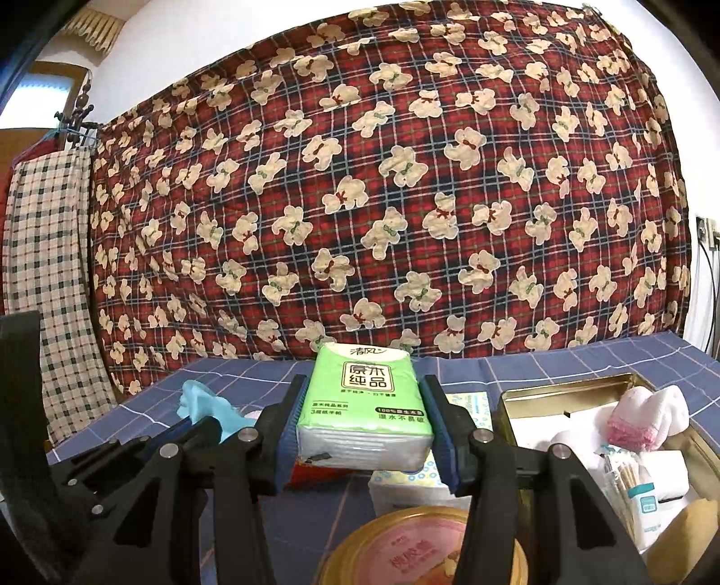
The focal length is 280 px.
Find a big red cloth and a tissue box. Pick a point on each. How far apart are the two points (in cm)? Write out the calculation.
Big red cloth: at (463, 179), depth ≈ 38.5 cm
Tissue box: at (363, 417), depth ≈ 9.1 cm
Offset in the image plane ≈ 29.2 cm
Depth offset = 38.5 − 9.1 = 29.4 cm
Total distance = √(offset in the image plane² + depth offset²) = √(29.2² + 29.4²) = 41.4 cm
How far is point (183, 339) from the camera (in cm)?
60.5
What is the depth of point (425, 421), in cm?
9.3
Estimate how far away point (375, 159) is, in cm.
39.5
